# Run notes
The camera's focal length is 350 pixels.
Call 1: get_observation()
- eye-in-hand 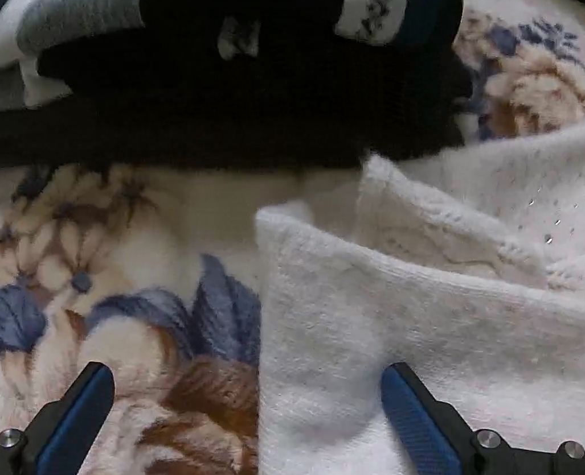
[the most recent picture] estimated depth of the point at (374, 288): 110 mm
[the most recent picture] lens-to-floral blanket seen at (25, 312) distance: 143 mm
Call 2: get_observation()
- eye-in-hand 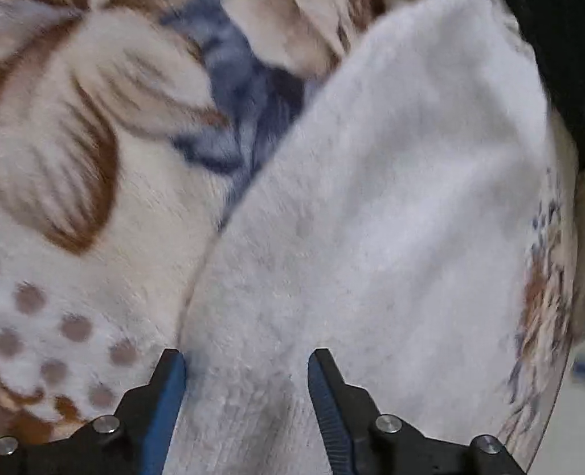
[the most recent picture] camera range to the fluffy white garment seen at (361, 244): 164 mm
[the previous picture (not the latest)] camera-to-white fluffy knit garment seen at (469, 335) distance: 109 mm
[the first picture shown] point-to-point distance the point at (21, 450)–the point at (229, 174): 145 mm
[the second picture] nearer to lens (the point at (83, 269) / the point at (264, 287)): the point at (83, 269)
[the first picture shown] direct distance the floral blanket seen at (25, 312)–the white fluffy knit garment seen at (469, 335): 208 mm
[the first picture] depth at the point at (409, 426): 90 mm
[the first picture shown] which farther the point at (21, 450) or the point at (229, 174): the point at (229, 174)
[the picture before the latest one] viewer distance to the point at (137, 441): 116 mm
